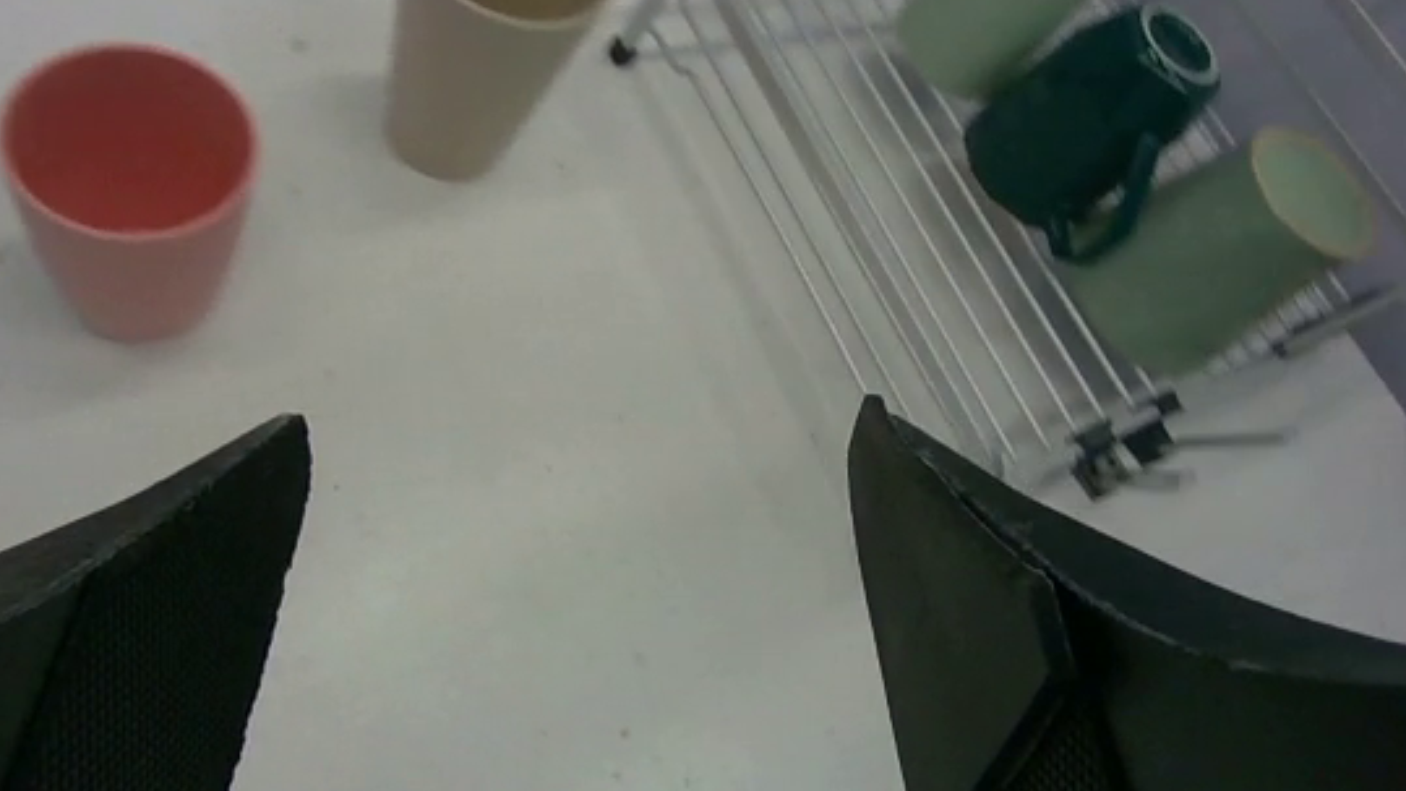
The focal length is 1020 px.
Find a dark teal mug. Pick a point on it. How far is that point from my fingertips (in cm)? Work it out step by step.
Where the fingertips would meet: at (575, 473), depth ≈ 14.8 cm
Dark teal mug: at (1086, 142), depth ≈ 51.4 cm
Forward = object depth - fingertip depth = 51.4 - 14.8 = 36.6 cm
Right of the fingertips ≈ 23.9 cm
Down from the fingertips ≈ -10.7 cm
Distance = √(forward² + right² + down²) = √(36.6² + 23.9² + (-10.7)²) = 45.0 cm
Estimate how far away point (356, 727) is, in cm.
37.1
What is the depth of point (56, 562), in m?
0.093
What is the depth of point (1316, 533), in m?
0.606
